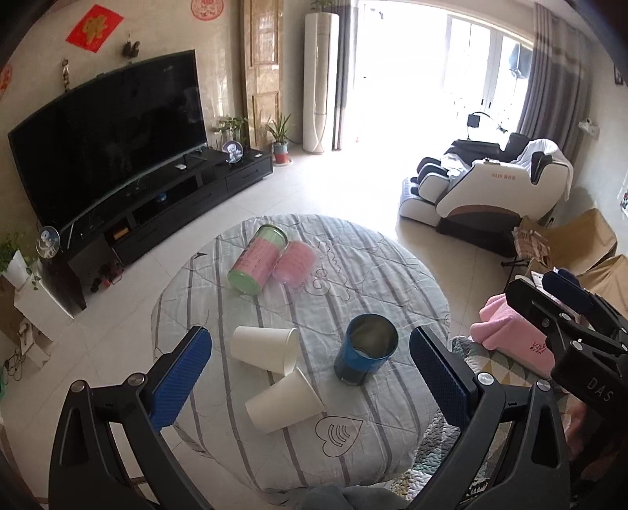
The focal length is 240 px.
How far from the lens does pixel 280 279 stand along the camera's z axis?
0.455m

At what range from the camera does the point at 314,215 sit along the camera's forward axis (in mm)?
619

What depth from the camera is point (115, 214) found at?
1.190 metres

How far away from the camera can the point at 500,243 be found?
4.982 ft

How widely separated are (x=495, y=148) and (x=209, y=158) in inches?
97.24

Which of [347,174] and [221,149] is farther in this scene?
[347,174]

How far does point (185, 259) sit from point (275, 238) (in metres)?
1.265

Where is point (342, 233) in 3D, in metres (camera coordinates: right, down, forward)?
(0.082, -0.059, 0.571)

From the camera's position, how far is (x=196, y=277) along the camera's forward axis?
0.464 meters

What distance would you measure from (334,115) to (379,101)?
0.843 metres

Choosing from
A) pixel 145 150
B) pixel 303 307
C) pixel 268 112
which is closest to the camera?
pixel 303 307

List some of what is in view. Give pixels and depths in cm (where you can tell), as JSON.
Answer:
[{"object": "TV stand", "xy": [165, 203], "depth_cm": 152.2}, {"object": "round cloth-covered table", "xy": [353, 250], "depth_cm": 53.1}, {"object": "open blue tin", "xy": [366, 349]}, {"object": "pink can", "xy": [294, 262], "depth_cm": 43.4}, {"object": "pink-and-green can", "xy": [257, 258], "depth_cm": 42.7}, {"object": "massage chair", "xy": [491, 188], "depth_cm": 125.3}]

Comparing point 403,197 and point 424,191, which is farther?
point 403,197

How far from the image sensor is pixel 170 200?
1553 mm

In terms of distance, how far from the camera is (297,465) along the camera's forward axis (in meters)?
0.239

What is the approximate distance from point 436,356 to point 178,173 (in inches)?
74.12

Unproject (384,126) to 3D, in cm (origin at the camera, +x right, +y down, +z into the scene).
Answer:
(108.4, -187.4, 294.4)

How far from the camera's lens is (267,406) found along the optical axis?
0.258 meters
